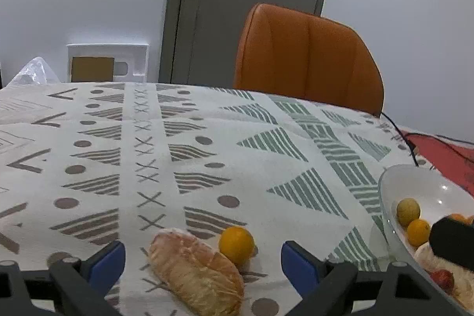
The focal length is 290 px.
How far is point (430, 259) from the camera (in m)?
0.181
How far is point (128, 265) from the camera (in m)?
0.174
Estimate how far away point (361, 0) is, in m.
1.083
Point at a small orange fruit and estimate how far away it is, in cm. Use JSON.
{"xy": [237, 244], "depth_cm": 18.2}
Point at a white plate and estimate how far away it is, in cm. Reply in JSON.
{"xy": [438, 196], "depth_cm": 25.4}
